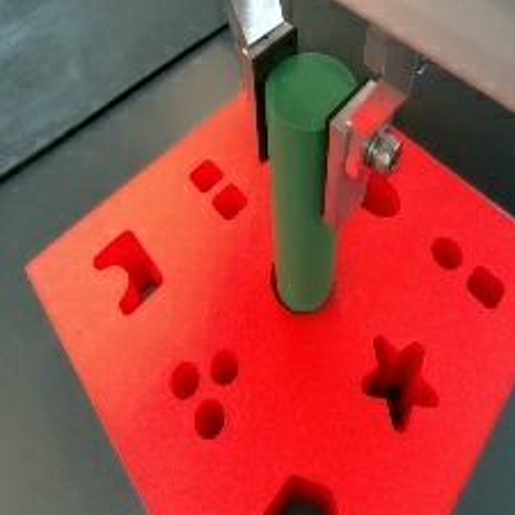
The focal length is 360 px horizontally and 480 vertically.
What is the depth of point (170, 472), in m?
0.159
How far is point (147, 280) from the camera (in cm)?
24.5
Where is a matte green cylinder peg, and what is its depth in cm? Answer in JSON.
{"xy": [303, 90], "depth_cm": 12.6}
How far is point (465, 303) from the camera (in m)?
0.196
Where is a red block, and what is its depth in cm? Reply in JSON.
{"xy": [220, 403], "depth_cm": 17.3}
